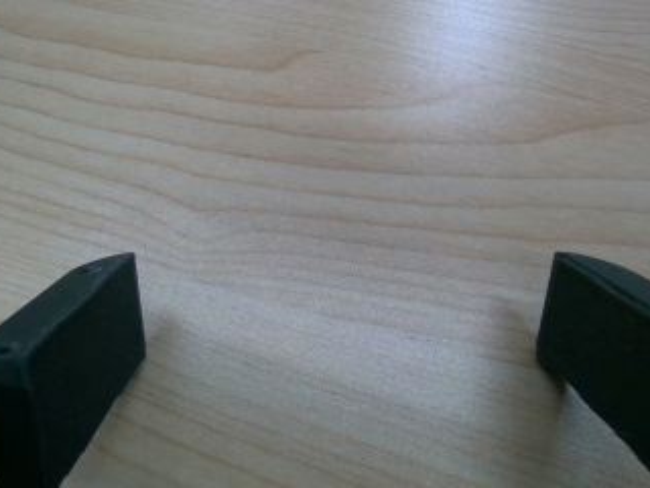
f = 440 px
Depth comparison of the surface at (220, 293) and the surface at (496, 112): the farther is the surface at (496, 112).
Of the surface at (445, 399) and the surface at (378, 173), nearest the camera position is the surface at (445, 399).
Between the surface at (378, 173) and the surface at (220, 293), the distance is 5 centimeters.
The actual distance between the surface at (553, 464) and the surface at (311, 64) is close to 12 centimeters.
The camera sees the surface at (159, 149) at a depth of 12 centimeters.
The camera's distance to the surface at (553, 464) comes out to 9 centimeters.
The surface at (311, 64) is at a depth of 14 centimeters.
